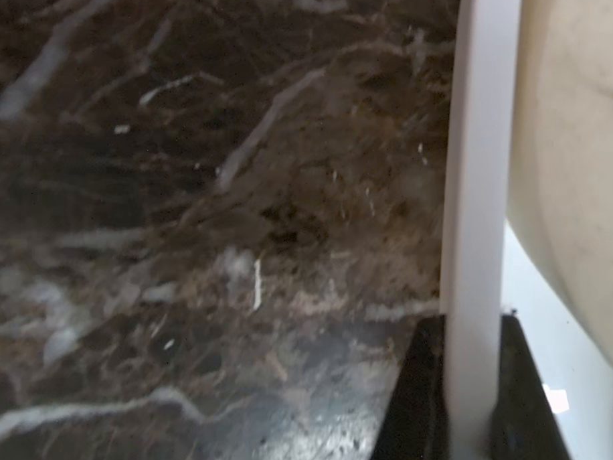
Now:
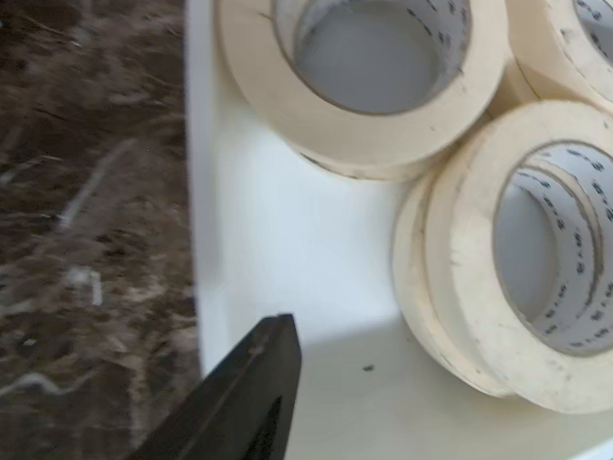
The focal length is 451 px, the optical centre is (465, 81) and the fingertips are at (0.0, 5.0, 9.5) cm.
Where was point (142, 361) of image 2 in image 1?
[306, 396]
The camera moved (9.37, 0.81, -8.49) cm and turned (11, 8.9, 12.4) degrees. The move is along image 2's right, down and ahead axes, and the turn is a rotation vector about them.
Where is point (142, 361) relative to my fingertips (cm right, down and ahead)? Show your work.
Match in image 1: (306, 396)
Lens distortion: small
With the camera's turn undone = (306, 396) rotated by (-11, -8.9, -12.4) degrees = (286, 621)
Parallax in y = 621 - 361 = 260 px
Pixels from centre = 621 - 81 = 540 px
Depth = (focal length · move down - pixels from centre · move ahead) / parallax = (451 · 0.81 - 540 · (-8.49)) / 260 = (365.31 - (-4584.6)) / 260 = 4949.91 / 260 = 19.0 cm
Right of the camera ≈ -13.7 cm
Down from the camera ≈ 11.0 cm
From the fingertips = (right, down, depth) - fingertips = (-13.7, 11.0, 19.0) - (0.0, 5.0, 9.5) = (-13.7, 6.0, 9.5) cm
If I closed now, would that point be between the fingertips? no
